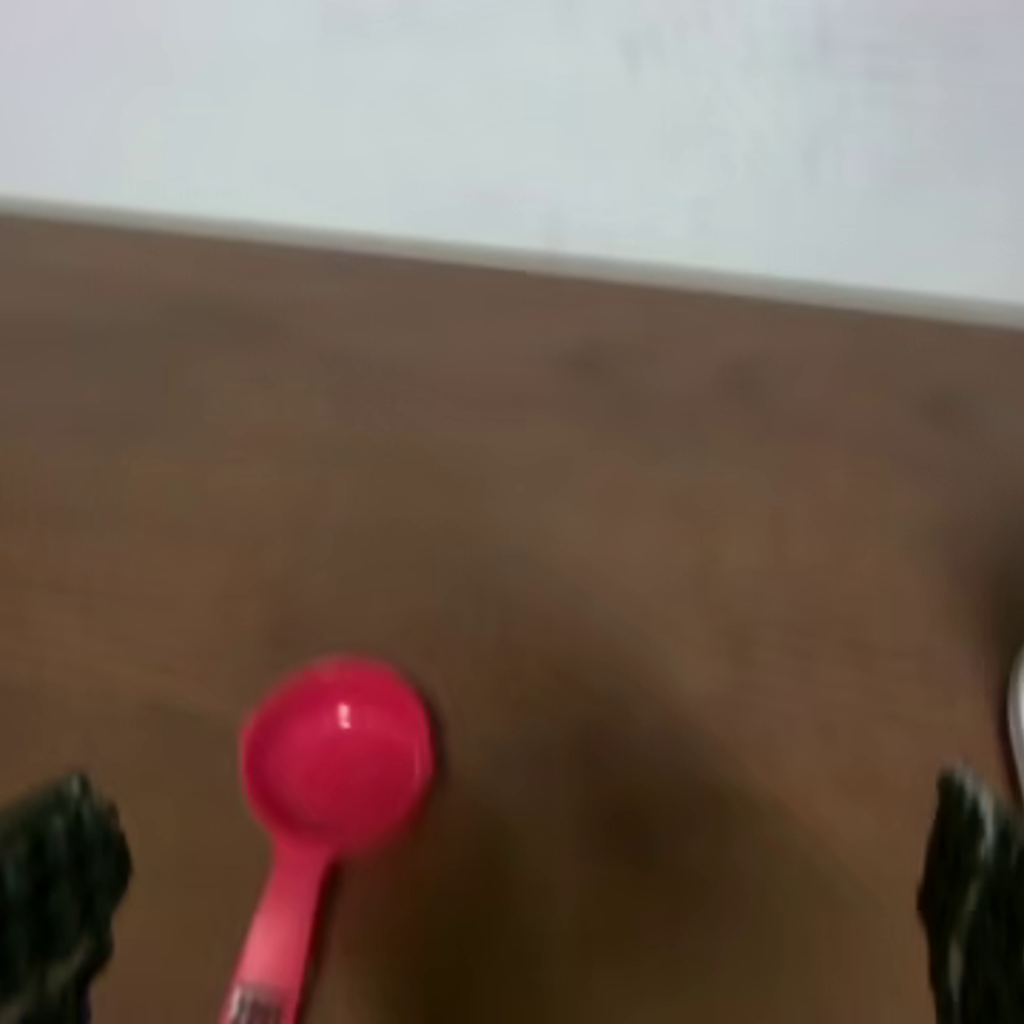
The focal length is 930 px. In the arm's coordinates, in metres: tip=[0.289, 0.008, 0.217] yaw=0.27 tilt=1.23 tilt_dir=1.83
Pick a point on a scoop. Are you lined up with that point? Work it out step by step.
Scoop: at (339, 729)
Spot straight below the gripper: below the image
Gap right in the image: about -0.063 m
Gap up in the image: about 0.138 m
Image right, in the arm's axes = (cos(yaw), sin(yaw)) = (cos(0.27), sin(0.27)) = (0.964, 0.267)
Image up, in the arm's axes = (-sin(yaw), cos(yaw)) = (-0.267, 0.964)
Move = gap right * image right + gap up * image up = -0.063 * (0.964, 0.267) + 0.138 * (-0.267, 0.964) = (-0.098, 0.116) m
Goal = tip + move = (0.289, 0.008) + (-0.098, 0.116) = (0.191, 0.124) m
Length of the move = sqrt((-0.098)^2 + 0.116^2) = 0.152 m
Lined up (within 0.02 m)? 0.152 >= 0.02, so no
